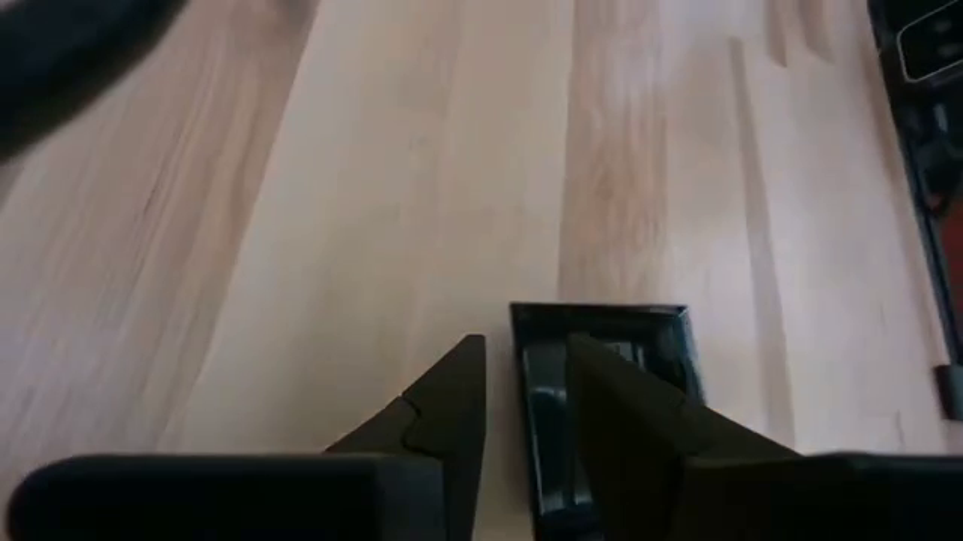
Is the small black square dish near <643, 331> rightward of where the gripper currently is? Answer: yes
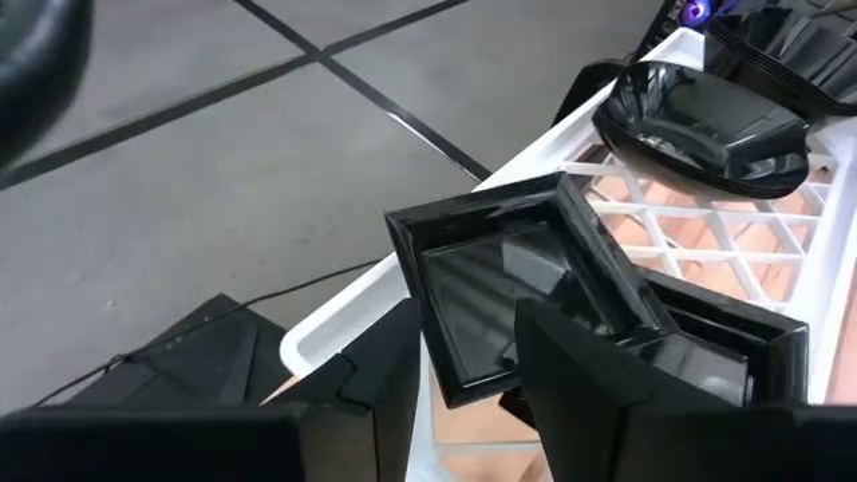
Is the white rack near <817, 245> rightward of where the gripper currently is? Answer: yes
